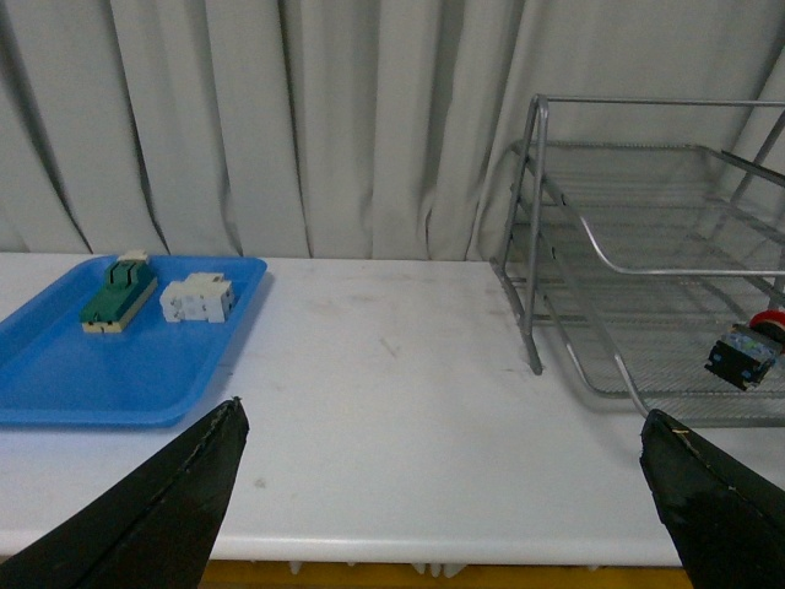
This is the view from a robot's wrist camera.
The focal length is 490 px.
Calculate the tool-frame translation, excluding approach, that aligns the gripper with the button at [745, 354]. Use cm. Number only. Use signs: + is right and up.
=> [24.5, -13.7]
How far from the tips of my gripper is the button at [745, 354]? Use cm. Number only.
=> 34.8
